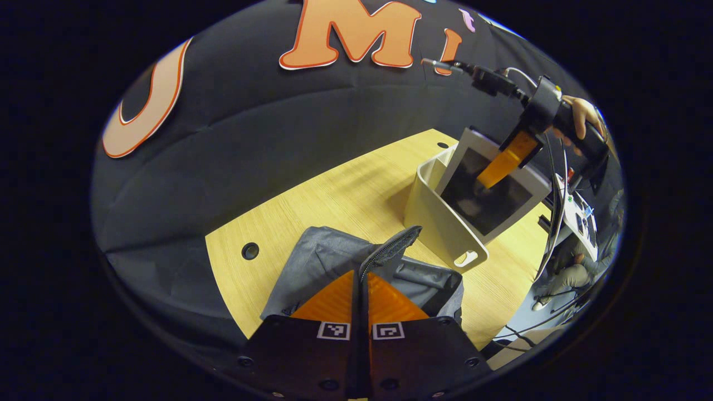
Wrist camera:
What distance is the surface at (x=331, y=106) from the camera at? Give it in cm. Round it. Format: JSON
=> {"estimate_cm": 39}
How far away does the surface at (x=406, y=288) sit from the point where this was shot? Give it in cm. Round it. Format: JSON
=> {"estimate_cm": 34}
Figure out whether the surface at (x=278, y=109) or the surface at (x=497, y=193) is nearer the camera. Format: JSON
=> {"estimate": "surface at (x=497, y=193)"}
Given the surface at (x=415, y=230) and the surface at (x=341, y=184), return the one closer to the camera. Format: JSON
=> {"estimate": "surface at (x=415, y=230)"}
How far into the scene is the surface at (x=311, y=157), counting from the camera? Give it in cm. Round it. Format: JSON
=> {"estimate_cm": 51}
how far is the surface at (x=341, y=184) from the surface at (x=331, y=106) in real life
Give it in cm. Round it. Format: JSON
=> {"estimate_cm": 29}
Tell me the distance between the surface at (x=497, y=193) and the surface at (x=406, y=288). Give it in cm. Round it. Format: JSON
=> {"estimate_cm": 28}
